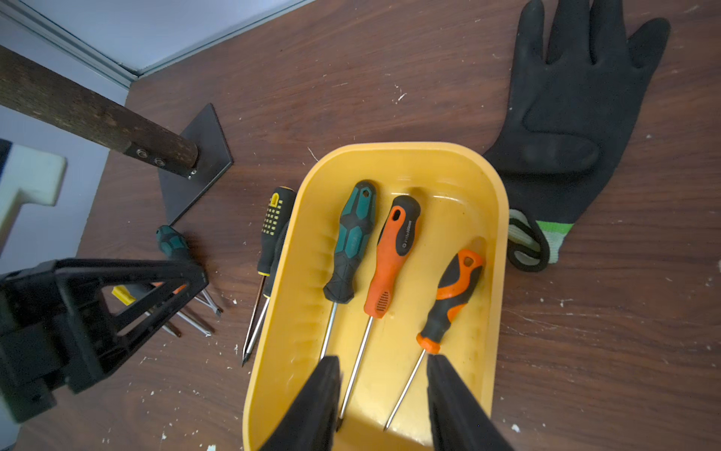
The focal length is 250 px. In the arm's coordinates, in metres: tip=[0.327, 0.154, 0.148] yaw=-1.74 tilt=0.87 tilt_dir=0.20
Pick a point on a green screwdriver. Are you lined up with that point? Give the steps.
Green screwdriver: at (353, 242)
Where the gripper would land if it went straight down: (437, 345)
Error right in the image ≈ -0.066 m
Error up in the image ≈ 0.080 m
Image right, in the arm's axes = (cos(yaw), sin(yaw)) = (cos(-1.74), sin(-1.74)) = (-0.168, -0.986)
Image up, in the arm's axes = (-sin(yaw), cos(yaw)) = (0.986, -0.168)
Move = error right · image right + error up · image up = -0.066 · (-0.168, -0.986) + 0.080 · (0.986, -0.168) = (0.090, 0.052) m
Target = tip + move = (0.327, 0.154) + (0.090, 0.052) = (0.417, 0.206) m
Length of the move = √(0.090² + 0.052²) = 0.104 m
Lined up (within 0.02 m)? 0.104 ≥ 0.02, so no
